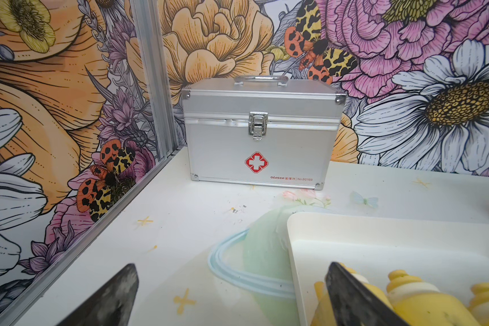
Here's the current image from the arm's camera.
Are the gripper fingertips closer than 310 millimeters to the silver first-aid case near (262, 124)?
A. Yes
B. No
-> A
